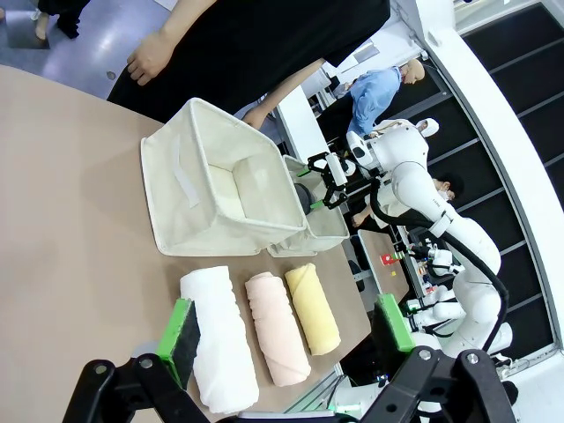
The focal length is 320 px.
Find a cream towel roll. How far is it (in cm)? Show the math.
Position in the image: (278, 335)
Edge pixels: (257, 335), (296, 322)
Size in pixels = √((296 − 257)² + (335 − 322)²) = 41 px
Physical size ≈ 7.6 cm
Depth = focal length × physical size ÷ size in pixels = 320 × 7.6 ÷ 41 = 59.3 cm
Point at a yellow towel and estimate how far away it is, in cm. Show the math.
Position in the image: (314, 313)
Edge pixels: (298, 268), (328, 352)
Size in pixels = √((328 − 298)² + (352 − 268)²) = 89 px
Physical size ≈ 20.7 cm
Depth = focal length × physical size ÷ size in pixels = 320 × 20.7 ÷ 89 = 74.4 cm
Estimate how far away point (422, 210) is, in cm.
67.2
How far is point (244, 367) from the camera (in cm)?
40.5
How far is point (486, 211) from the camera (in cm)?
329.5
